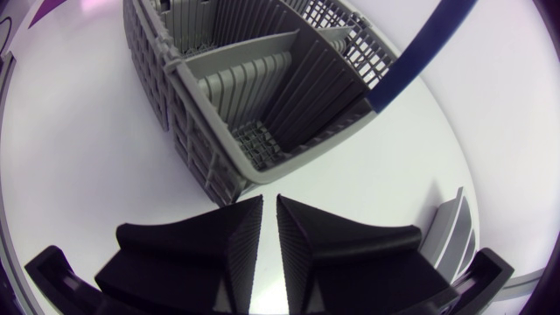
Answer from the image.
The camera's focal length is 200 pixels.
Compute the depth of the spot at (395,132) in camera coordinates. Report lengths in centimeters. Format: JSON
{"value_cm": 27.2}
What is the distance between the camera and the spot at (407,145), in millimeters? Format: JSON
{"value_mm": 272}
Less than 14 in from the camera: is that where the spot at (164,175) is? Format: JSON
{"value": true}
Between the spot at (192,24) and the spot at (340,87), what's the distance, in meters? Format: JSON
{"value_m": 0.180}
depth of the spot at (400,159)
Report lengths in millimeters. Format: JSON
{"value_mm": 253}
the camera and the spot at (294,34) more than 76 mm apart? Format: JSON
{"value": true}
